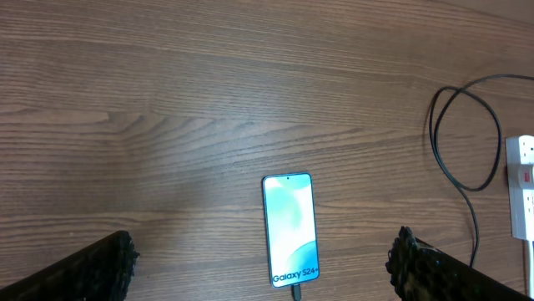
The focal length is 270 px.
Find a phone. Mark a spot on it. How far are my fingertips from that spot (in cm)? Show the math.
Where the fingertips would meet: at (264, 247), depth ≈ 9.5 cm
Phone: at (288, 191), depth ≈ 39.6 cm
Forward = object depth - fingertip depth = 39.6 - 9.5 = 30.1 cm
Right of the fingertips ≈ 3.1 cm
Down from the fingertips ≈ 2.6 cm
Straight-line distance = √(forward² + right² + down²) = √(30.1² + 3.1² + 2.6²) = 30.4 cm
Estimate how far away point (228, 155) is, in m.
0.380
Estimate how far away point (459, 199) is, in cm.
51.2
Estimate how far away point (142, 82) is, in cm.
35.0
